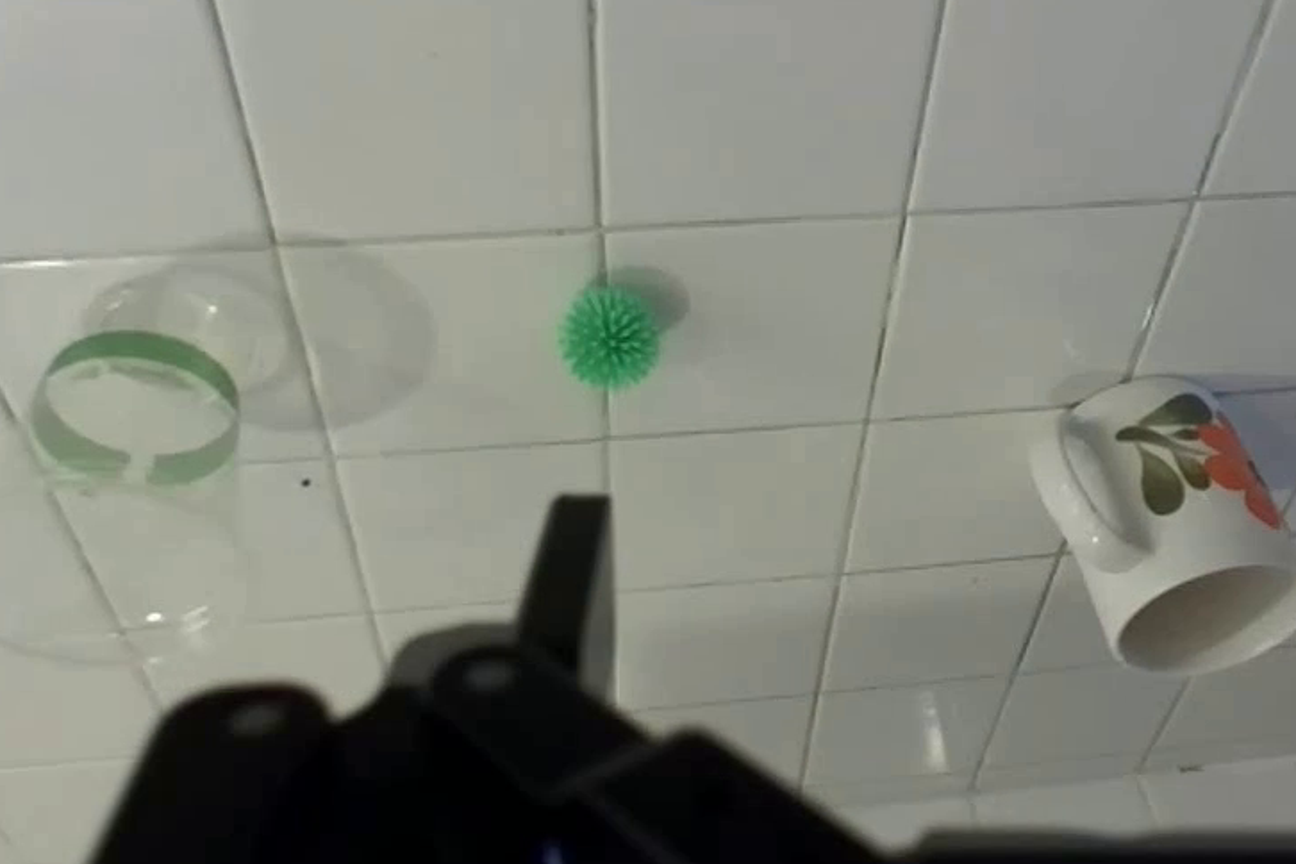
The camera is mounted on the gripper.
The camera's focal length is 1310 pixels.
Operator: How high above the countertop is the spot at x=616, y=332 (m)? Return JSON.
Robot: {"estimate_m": 0.016}
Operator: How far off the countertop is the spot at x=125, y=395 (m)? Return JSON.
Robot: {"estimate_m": 0.017}
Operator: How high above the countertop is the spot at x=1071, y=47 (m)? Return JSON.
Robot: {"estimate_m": 0.000}
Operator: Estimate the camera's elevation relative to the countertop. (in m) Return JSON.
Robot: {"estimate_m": 0.363}
